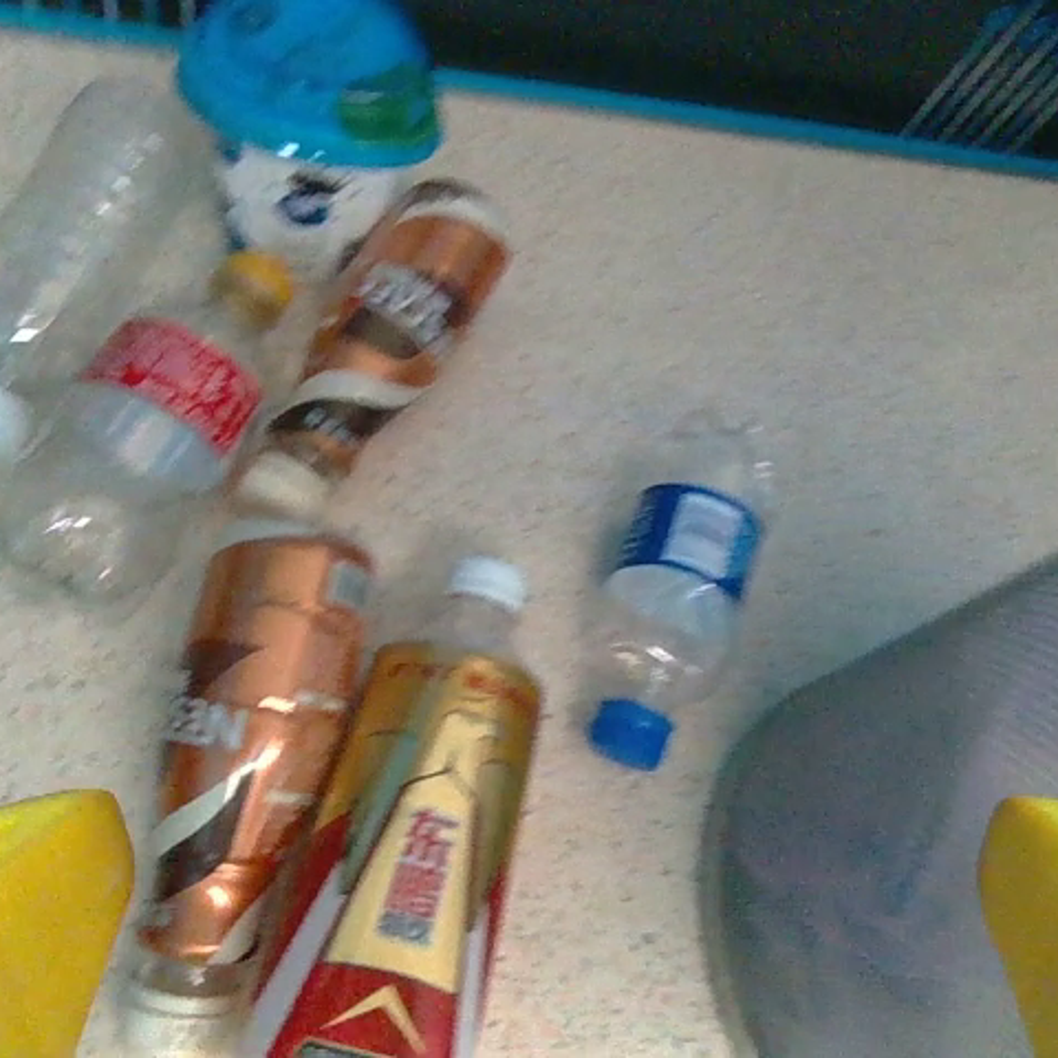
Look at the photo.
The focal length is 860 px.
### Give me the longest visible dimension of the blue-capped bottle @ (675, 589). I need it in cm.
15.3

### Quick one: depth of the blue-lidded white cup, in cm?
31.6

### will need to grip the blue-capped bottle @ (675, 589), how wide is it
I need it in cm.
5.2

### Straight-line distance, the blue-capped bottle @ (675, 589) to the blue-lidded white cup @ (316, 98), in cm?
23.1

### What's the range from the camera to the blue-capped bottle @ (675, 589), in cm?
34.1

